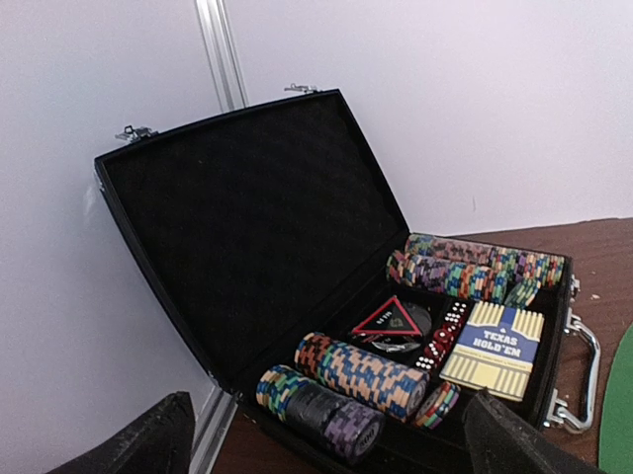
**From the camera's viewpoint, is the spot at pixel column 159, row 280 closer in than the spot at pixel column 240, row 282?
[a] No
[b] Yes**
b

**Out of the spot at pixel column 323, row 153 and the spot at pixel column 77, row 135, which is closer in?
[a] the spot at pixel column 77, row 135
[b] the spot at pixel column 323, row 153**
a

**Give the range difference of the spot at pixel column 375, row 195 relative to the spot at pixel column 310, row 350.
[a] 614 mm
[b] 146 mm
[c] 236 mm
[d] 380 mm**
b

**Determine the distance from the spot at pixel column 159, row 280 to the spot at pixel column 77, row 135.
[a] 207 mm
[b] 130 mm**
b

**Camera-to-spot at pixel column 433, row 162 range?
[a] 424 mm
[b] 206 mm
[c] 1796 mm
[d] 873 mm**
a

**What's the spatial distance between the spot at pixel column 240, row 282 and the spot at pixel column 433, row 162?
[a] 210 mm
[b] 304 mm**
b

